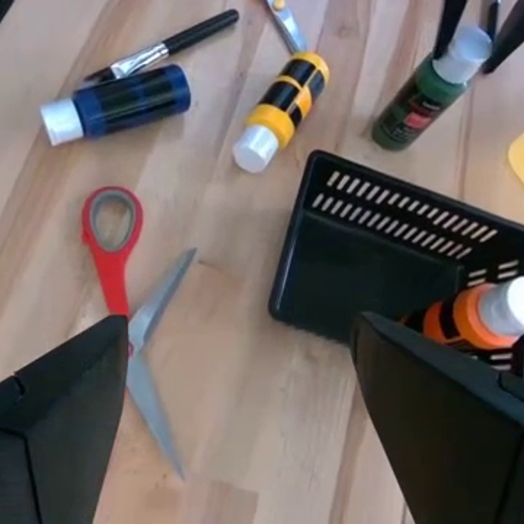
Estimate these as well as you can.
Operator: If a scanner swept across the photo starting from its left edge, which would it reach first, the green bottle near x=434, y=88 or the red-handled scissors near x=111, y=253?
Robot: the red-handled scissors
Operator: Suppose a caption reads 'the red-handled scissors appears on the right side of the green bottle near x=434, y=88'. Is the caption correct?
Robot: no
